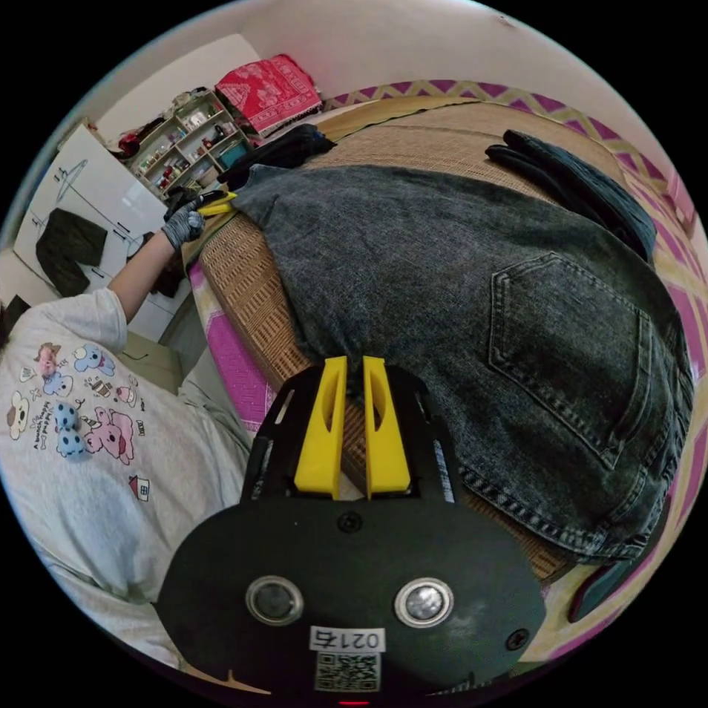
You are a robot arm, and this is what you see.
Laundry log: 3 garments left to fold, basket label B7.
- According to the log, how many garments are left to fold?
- There are 3 garments left to fold.
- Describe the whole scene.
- A dark denim garment is spread over a brown woven mat on a bed, with a black gripper with yellow jaws in front of it. At the left, a person in a light shirt with cartoon prints holds another yellow-tipped tool at the garment's edge. Behind them are white cabinets, a shelf full of small items and a red patterned cloth.
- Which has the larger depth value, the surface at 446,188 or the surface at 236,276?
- The surface at 236,276 is further.
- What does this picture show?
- A person in a bedroom is handling a dark denim garment laid out on a bed, seen past a gripper with yellow jaws.
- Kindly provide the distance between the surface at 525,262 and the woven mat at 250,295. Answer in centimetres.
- Around 36.5 centimetres.
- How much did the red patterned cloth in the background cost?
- Can't tell from the photo.
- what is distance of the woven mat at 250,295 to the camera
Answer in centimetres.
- 30.2 centimetres or so.
